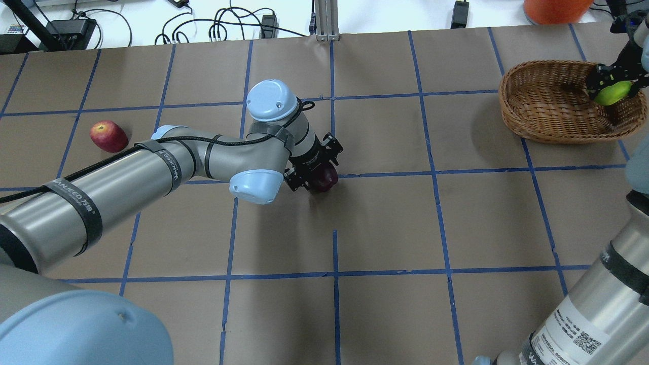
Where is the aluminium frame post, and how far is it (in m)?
(326, 11), 0.972 m
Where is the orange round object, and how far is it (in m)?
(543, 12), 1.101 m
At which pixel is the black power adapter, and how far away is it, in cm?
(76, 34), 122.6 cm
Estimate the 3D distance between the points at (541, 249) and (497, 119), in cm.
34.3
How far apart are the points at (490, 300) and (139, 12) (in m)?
1.452
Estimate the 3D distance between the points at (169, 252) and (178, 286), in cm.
8.3
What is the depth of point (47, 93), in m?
1.047
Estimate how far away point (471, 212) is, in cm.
82.8
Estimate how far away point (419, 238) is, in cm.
80.7
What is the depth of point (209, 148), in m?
0.559
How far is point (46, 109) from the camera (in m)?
1.033
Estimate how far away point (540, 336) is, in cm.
45.4
